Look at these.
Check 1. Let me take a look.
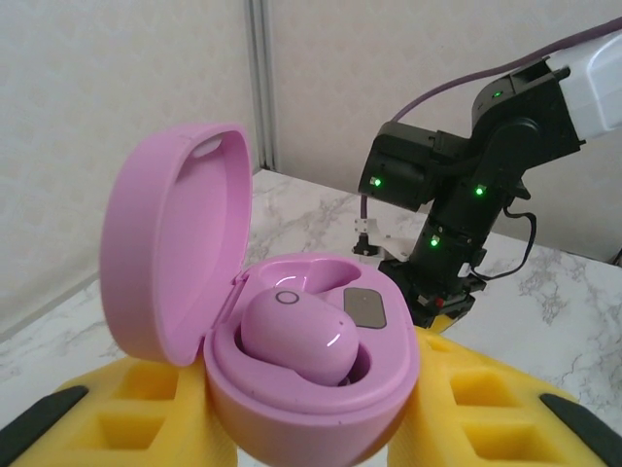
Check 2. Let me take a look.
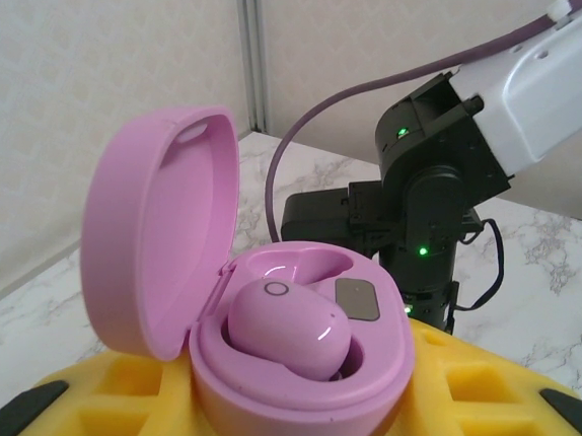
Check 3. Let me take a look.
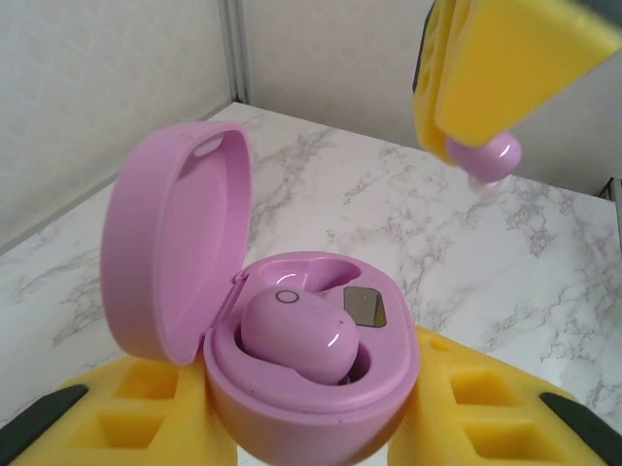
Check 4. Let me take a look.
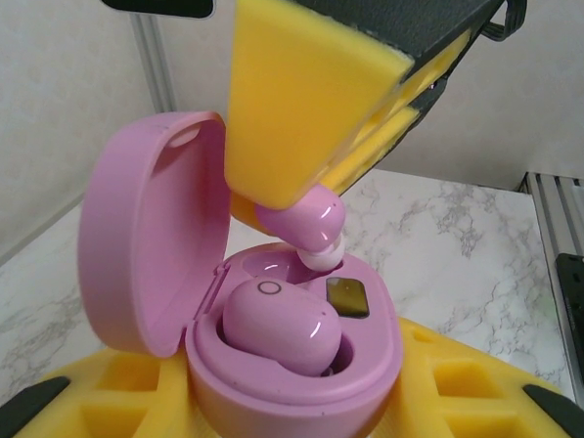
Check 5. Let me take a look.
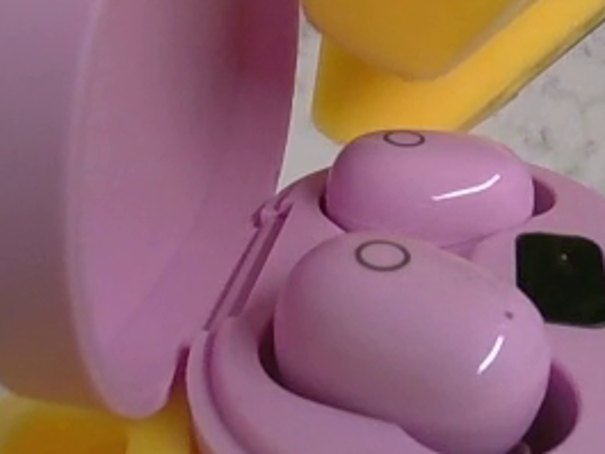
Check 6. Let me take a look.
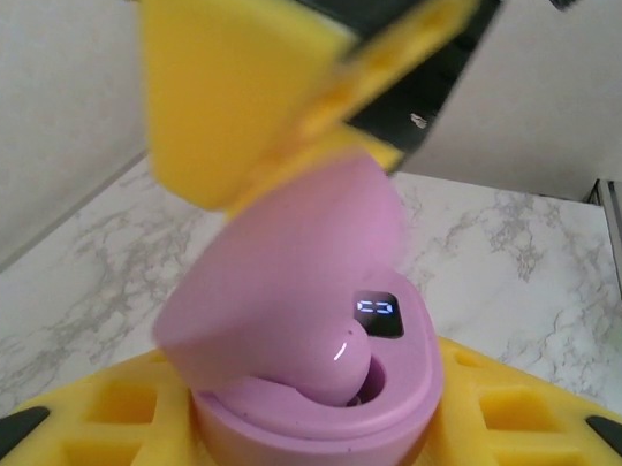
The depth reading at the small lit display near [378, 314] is 8 cm.
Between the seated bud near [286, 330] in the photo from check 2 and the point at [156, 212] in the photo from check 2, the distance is 3 cm.
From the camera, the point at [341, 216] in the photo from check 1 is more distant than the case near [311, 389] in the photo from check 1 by 66 cm.
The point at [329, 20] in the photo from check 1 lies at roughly 69 cm from the camera.
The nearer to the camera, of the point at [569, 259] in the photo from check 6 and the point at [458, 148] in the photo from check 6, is the point at [569, 259] in the photo from check 6.
